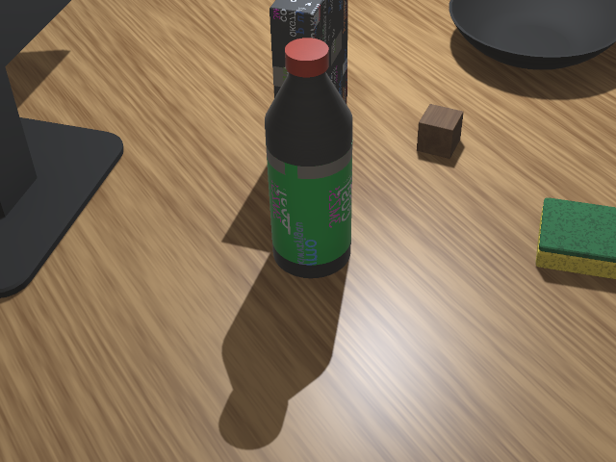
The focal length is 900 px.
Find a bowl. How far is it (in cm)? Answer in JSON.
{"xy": [537, 30], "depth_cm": 98.7}
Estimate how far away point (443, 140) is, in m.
0.82
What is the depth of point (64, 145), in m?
0.84
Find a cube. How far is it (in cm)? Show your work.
Location: (439, 131)
Endpoints: (434, 154), (444, 107)
Apparent size = sqrt((444 - 434)**2 + (154 - 107)**2) = 48 px
Actual size ~ 4.4 cm
Depth = focal length * actual size / apparent size = 900 * 4.4 / 48 = 82.5 cm
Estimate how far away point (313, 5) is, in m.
0.71
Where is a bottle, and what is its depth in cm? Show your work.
Location: (309, 166)
Endpoints: (267, 157), (351, 157)
Apparent size = 351 - 267 = 84 px
Actual size ~ 6.2 cm
Depth = focal length * actual size / apparent size = 900 * 6.2 / 84 = 66.4 cm
